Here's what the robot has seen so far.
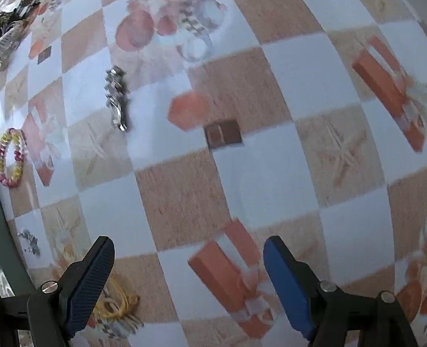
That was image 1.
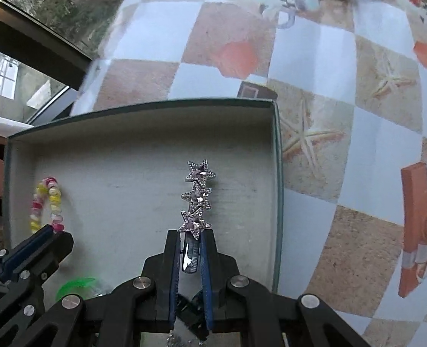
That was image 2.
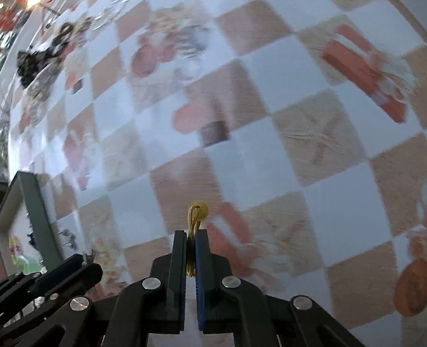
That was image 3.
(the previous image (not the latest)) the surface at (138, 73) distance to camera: 0.159 metres
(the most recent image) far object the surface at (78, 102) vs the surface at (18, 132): the surface at (18, 132)
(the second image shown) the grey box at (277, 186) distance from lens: 0.104 metres
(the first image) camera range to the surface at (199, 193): 0.170 metres
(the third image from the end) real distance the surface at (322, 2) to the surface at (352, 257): 0.220 metres
